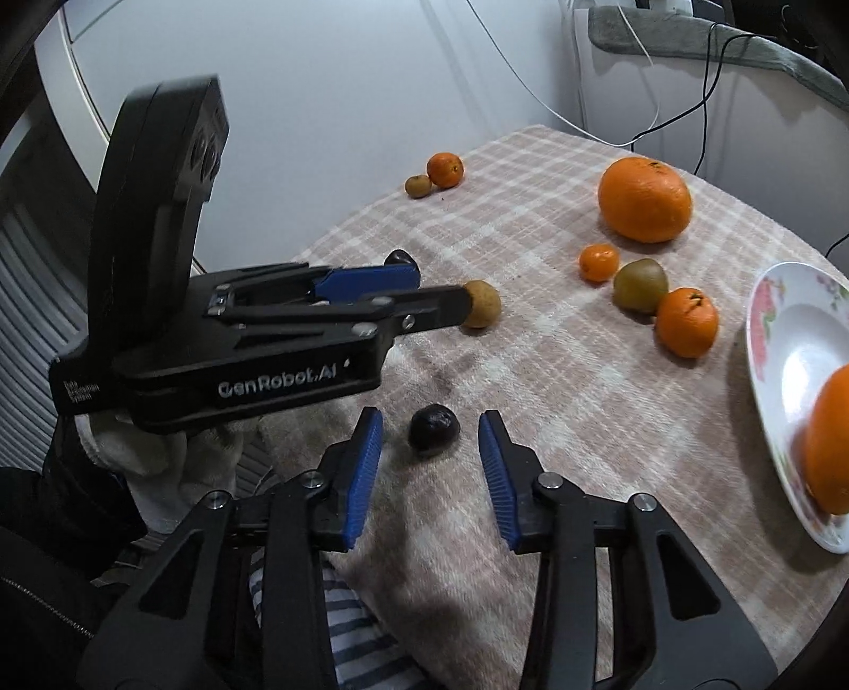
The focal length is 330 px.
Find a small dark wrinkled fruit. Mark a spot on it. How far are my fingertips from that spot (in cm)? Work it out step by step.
Where the fingertips would meet: pixel (429, 425), depth ≈ 12.9 cm
Small dark wrinkled fruit: pixel (434, 427), depth ≈ 14.1 cm
Ahead = object depth - fingertip depth = 14.1 - 12.9 = 1.2 cm
Right of the fingertips ≈ 0.2 cm
Down from the fingertips ≈ 0.4 cm
Straight-line distance = √(ahead² + right² + down²) = √(1.2² + 0.2² + 0.4²) = 1.3 cm
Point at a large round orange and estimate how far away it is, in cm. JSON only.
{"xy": [643, 199], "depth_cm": 16.8}
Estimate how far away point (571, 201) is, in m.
0.250
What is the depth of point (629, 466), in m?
0.118
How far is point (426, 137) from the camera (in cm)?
34.6
